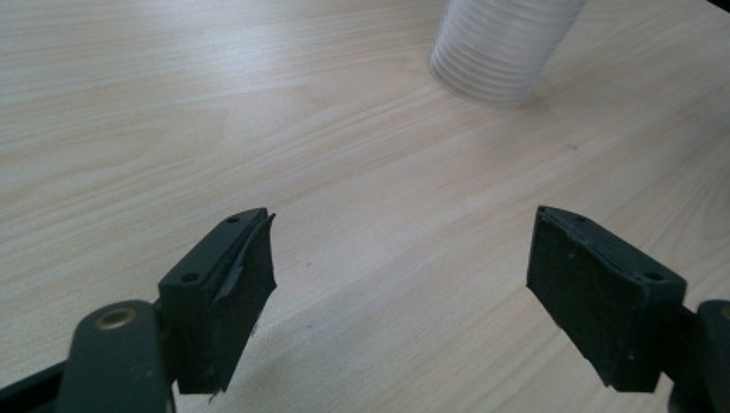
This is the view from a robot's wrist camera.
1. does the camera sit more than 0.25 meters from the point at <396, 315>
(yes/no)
No.
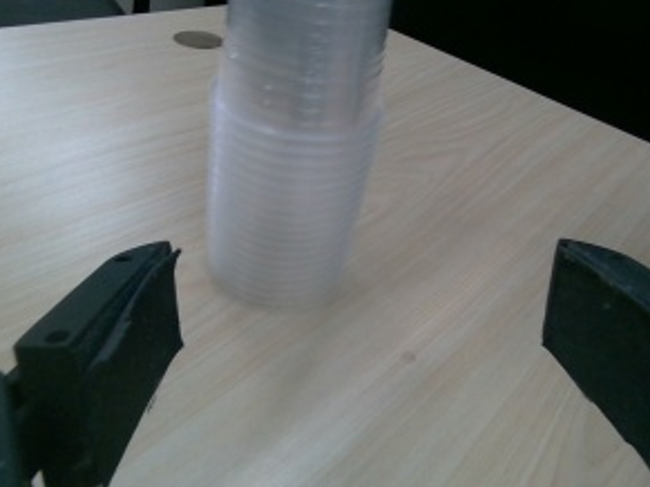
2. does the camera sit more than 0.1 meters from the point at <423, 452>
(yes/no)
Yes.
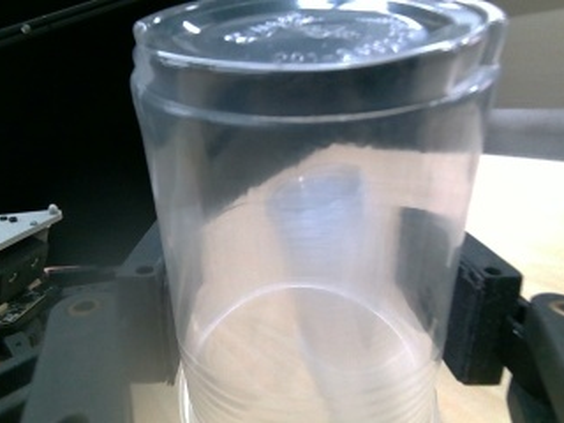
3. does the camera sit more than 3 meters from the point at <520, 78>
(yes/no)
No.
